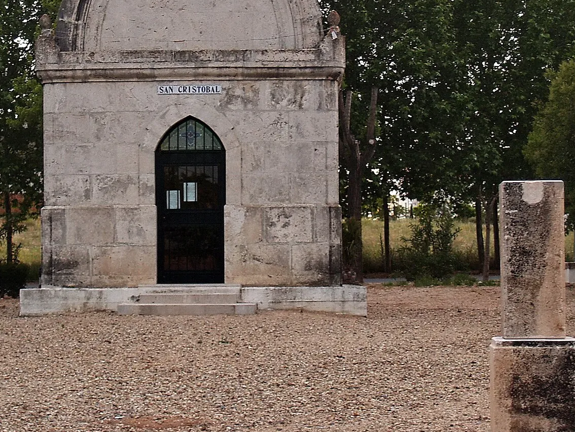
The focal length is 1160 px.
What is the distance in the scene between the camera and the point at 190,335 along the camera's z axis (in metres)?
16.6

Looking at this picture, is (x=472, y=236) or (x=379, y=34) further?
(x=472, y=236)

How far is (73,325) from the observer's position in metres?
17.9

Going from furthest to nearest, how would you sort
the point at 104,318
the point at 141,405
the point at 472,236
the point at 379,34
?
the point at 472,236 > the point at 379,34 > the point at 104,318 > the point at 141,405

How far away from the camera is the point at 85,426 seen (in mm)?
10595

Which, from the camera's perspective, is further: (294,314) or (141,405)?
(294,314)

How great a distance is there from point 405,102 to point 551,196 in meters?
25.8

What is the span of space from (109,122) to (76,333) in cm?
452

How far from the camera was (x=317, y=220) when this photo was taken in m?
20.1

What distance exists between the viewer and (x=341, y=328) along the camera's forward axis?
698 inches

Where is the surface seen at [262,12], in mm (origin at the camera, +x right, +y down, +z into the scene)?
(-434, -3601, 20402)

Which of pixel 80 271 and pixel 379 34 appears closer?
pixel 80 271

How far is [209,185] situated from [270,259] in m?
1.78

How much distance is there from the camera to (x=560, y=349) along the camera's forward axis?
854 cm

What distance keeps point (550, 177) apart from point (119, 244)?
1253 centimetres

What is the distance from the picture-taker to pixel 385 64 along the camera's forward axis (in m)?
34.4

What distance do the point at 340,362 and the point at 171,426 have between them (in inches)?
159

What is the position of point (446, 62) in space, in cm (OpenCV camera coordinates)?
(467, -451, 3405)

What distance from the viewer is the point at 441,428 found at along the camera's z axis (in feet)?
34.8

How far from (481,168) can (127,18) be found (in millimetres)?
17036

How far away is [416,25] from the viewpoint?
114 ft

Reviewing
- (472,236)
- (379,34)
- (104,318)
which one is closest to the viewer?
(104,318)

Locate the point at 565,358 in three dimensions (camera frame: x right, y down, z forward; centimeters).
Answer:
(201, 103, 855)
